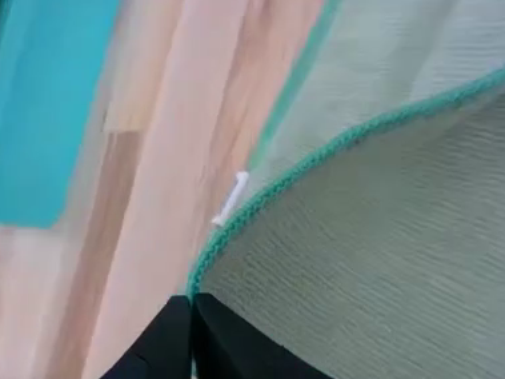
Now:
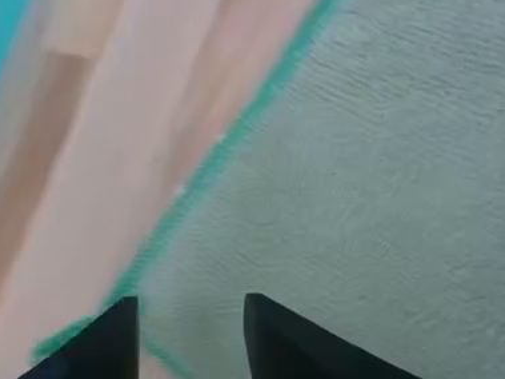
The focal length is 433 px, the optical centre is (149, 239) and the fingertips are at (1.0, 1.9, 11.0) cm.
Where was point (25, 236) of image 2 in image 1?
[107, 279]
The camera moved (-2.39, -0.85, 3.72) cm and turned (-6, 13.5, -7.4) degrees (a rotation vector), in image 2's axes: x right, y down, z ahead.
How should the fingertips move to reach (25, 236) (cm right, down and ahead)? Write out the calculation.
In image 1: (107, 279)
Lens distortion: small
Without the rotation = (107, 279) rotated by (6, -13.5, 7.4) degrees = (-2, 222)
Parallax in x = -2 − 25 = -27 px
Pixels from centre = -2 − 149 = -151 px
Depth = (focal length × move right − pixels from centre × move ahead) / parallax = (433 × (-2.39) − (-151) × 3.72) / (-27) = (-1034.87 − (-561.72)) / (-27) = -473.15 / (-27) = 17.5 cm
Right of the camera = (x − centre x) × depth / focal length = (25 − 149) × 17.5 / 433 = -5.0 cm
Down from the camera = (y − centre y) × depth / focal length = (236 − 239) × 17.5 / 433 = -0.1 cm
From the fingertips = (right, down, depth) − fingertips = (-5.0, -0.1, 17.5) − (1.0, 1.9, 11.0) = (-6.0, -2.0, 6.5) cm
Between the fingers? no
